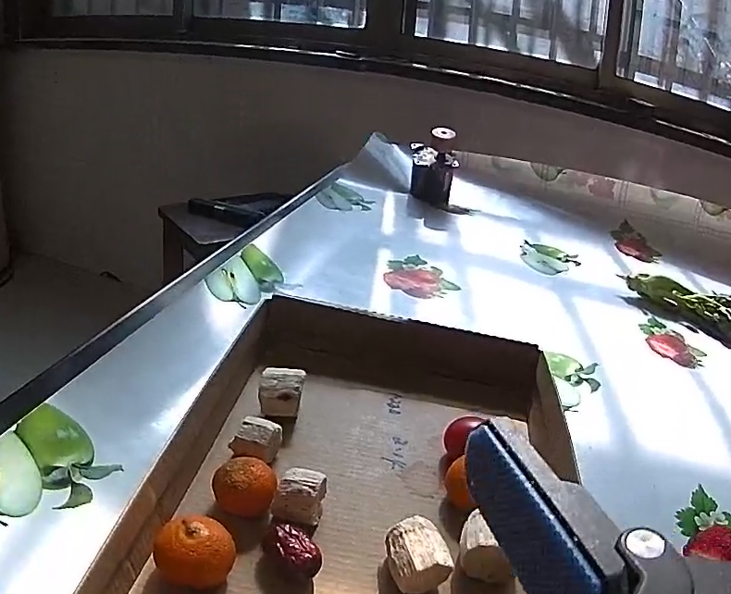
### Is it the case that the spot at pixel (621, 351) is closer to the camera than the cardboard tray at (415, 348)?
no

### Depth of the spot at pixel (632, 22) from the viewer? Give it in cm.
Estimated at 125.8 centimeters.

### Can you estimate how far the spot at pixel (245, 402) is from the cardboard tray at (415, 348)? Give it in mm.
My estimate is 125 millimeters.

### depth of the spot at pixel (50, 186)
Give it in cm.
174.1 centimeters.

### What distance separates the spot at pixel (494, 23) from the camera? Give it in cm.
I'd say 138.5 centimeters.

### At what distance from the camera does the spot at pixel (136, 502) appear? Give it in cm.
Depth: 22.1 centimeters.

